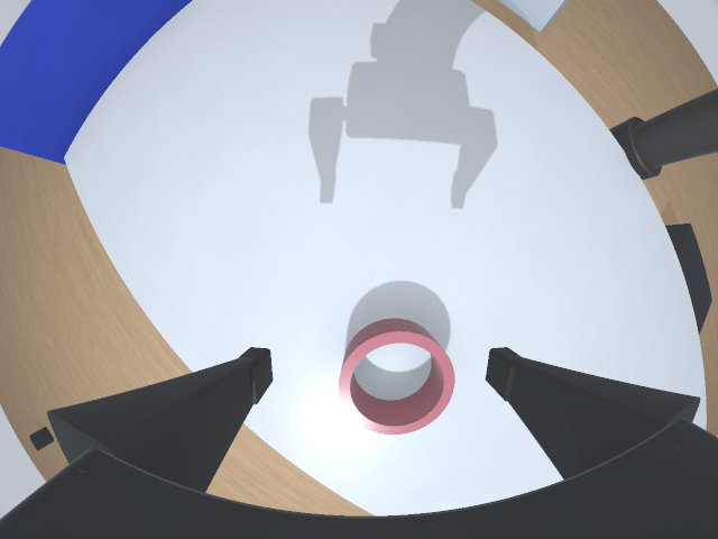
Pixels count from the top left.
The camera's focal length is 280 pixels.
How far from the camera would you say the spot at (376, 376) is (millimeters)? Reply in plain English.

I'd estimate 259 mm.

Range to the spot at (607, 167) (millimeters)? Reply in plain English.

Roughly 242 mm from the viewpoint.

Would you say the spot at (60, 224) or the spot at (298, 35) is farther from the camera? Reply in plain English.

The spot at (60, 224) is the more distant one.

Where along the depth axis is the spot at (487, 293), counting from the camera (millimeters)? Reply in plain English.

Estimated at 253 mm.

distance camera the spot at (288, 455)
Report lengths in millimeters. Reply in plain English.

Looks like 266 mm.

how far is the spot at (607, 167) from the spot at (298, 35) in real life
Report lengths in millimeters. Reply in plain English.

Straight line: 409 mm.

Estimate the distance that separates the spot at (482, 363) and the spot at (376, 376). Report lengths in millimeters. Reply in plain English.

About 108 mm.

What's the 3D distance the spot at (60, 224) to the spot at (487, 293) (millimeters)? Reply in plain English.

Around 1961 mm, point to point.

